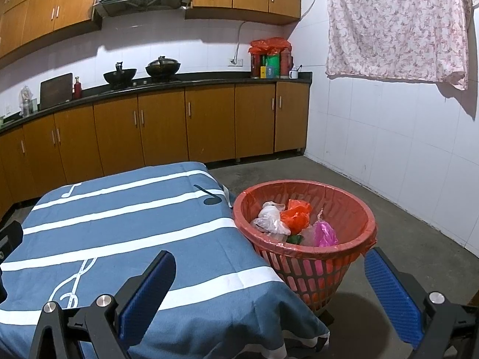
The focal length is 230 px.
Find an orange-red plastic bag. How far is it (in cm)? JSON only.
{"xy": [296, 216], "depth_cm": 47.1}
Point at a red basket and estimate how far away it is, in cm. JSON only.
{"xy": [313, 273], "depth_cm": 36.3}
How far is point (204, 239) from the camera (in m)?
0.345
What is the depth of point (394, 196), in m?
1.471
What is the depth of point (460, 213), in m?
1.000
